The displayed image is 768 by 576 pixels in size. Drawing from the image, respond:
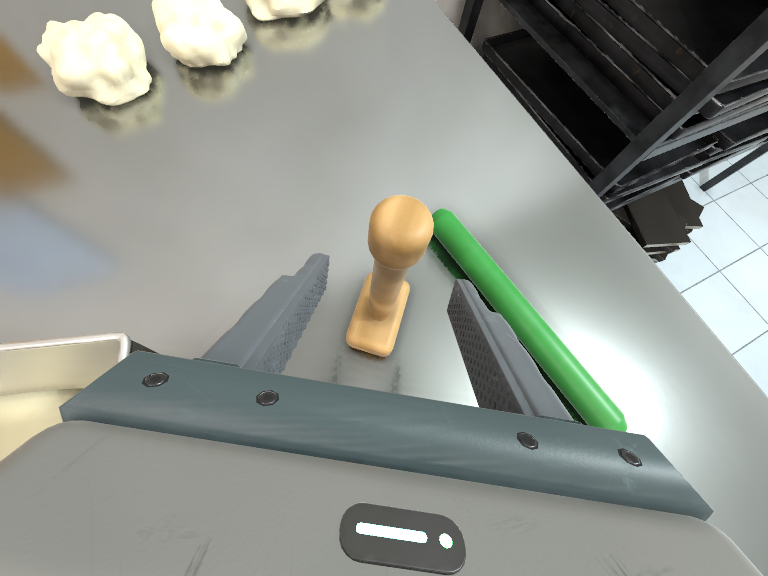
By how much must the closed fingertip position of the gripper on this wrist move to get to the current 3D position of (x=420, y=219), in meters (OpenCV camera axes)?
(0.017, -0.035, -0.030)

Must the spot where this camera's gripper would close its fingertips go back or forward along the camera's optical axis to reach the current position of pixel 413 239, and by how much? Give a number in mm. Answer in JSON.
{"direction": "back", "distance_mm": 34}

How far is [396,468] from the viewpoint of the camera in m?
0.061

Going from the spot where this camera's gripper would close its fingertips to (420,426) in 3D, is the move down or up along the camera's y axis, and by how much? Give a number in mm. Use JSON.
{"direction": "down", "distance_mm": 33}

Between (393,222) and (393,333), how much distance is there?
169mm

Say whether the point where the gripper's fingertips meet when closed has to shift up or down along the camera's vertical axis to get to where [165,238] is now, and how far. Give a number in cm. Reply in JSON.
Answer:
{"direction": "up", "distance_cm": 5.5}

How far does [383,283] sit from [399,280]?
0.041ft

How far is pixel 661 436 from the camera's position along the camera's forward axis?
33.7 centimetres

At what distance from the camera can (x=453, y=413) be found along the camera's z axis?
2.97 inches

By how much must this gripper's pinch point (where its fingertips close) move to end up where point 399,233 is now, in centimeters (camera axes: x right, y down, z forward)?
(0.5, -2.7, -3.5)

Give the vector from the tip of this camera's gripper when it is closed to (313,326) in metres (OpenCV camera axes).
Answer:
(-0.081, 0.045, 0.139)

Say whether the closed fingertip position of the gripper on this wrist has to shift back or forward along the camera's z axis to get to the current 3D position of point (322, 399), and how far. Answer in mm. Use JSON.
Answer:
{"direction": "back", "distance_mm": 136}

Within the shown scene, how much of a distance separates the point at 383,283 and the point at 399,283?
0.49 inches

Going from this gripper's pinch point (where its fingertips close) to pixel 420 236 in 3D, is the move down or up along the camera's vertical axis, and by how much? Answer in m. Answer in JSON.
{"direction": "up", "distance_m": 0.026}

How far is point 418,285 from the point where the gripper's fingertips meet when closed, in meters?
0.173

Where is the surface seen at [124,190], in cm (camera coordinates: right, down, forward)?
(-31.6, -11.9, 38.8)

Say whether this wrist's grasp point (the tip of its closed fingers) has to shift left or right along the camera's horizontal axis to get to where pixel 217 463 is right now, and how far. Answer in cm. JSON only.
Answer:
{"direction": "left", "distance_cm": 3.2}

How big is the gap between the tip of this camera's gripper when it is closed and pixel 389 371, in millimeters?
157

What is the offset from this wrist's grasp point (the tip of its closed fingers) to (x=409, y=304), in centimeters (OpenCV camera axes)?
(2.6, 2.2, 15.9)

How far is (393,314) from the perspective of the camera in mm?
329
